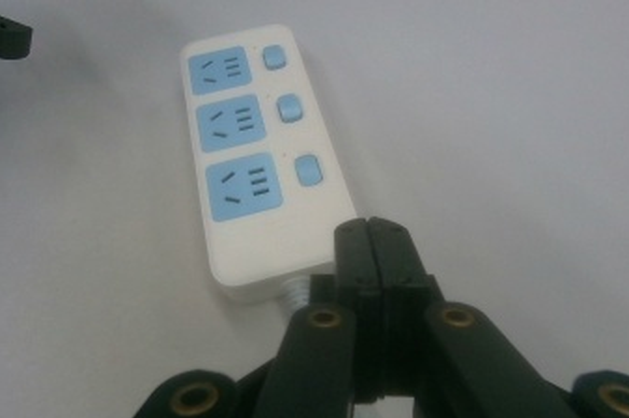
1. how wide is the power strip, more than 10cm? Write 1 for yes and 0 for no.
0
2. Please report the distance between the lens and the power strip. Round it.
19cm.
